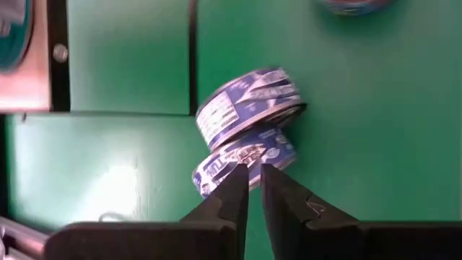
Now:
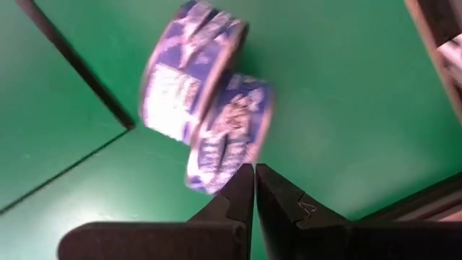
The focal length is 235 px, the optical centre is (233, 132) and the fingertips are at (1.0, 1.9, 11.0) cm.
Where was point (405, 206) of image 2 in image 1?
out of view
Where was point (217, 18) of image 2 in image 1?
[283, 87]
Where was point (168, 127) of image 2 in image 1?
[205, 132]
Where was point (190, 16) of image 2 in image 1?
[265, 76]
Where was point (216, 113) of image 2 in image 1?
[238, 146]
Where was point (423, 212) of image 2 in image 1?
out of view
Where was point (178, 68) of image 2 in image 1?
[233, 102]
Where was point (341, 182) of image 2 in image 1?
out of view
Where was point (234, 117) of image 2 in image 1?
[248, 156]
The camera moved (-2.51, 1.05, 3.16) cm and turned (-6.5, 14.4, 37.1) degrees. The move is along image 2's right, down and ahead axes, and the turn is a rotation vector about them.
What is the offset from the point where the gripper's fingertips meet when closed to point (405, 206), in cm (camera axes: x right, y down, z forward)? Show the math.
Same point in image 1: out of view, so can't triangulate
Depth: about 20.1 cm
Right of the camera: about 15.0 cm
Down from the camera: about 6.5 cm
Offset = (right, down, depth) - fingertips = (15.0, 6.5, 20.1) - (1.0, 1.9, 11.0) = (14.0, 4.6, 9.1) cm
Would closing now pinch that exact spot? no
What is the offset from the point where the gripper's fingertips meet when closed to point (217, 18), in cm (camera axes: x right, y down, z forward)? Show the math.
Same point in image 1: (283, 87)
Lens distortion: small
Corrected for the turn = (283, 87) rotated by (6.5, -14.4, -37.1) degrees = (181, 57)
Disparity in y = 57 - 18 = 39 px
Pixels from centre = 57 - 132 = -75 px
Depth = (focal length * move down - pixels from centre * move ahead) / disparity = (235 * 1.05 - (-75) * 3.16) / 39 = (246.75 - (-237)) / 39 = 483.75 / 39 = 12.4 cm
Right of the camera = (x - centre x) * depth / focal length = (217 - 233) * 12.4 / 235 = -0.8 cm
Down from the camera = (y - centre y) * depth / focal length = (18 - 132) * 12.4 / 235 = -6.0 cm
Offset = (right, down, depth) - fingertips = (-0.8, -6.0, 12.4) - (1.0, 1.9, 11.0) = (-1.8, -7.9, 1.4) cm
Would closing now pinch that exact spot? no
